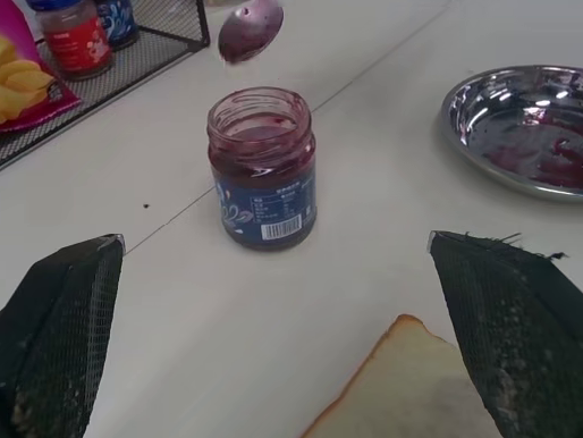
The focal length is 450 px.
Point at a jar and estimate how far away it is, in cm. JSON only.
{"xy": [260, 126], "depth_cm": 22.5}
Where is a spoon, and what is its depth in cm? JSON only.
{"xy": [253, 25], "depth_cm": 20.6}
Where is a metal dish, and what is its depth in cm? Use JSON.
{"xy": [527, 124], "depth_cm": 30.9}
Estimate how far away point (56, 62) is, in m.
0.445
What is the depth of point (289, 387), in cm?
20.6
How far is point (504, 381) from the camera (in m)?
0.076
